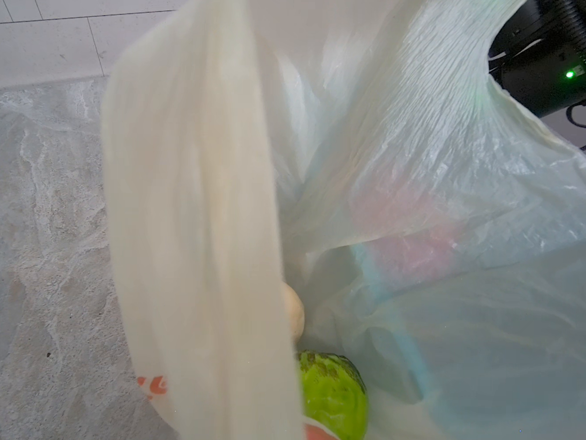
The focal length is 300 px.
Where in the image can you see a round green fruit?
(335, 393)

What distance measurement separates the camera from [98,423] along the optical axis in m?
0.21

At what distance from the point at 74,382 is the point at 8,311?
3.53 inches

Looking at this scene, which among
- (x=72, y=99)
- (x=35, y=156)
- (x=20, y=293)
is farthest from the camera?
(x=72, y=99)

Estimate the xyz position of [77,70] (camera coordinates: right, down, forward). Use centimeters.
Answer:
(-35.1, -22.8, 43.4)

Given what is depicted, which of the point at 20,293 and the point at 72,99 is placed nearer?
the point at 20,293

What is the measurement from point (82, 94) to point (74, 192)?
16.6 cm

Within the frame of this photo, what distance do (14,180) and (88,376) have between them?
9.06 inches

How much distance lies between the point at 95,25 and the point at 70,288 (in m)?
0.39

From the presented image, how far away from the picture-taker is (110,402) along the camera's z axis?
0.22 metres

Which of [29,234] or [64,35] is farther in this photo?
[64,35]

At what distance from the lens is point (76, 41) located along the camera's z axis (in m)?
0.42

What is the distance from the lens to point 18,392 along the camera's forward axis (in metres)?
0.21

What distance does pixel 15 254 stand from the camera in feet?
0.85

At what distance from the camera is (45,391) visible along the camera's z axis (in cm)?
21.5

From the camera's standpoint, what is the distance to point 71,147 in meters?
0.34

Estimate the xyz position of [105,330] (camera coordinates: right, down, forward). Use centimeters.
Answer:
(-16.9, 9.3, 24.8)

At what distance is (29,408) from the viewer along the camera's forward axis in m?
0.21
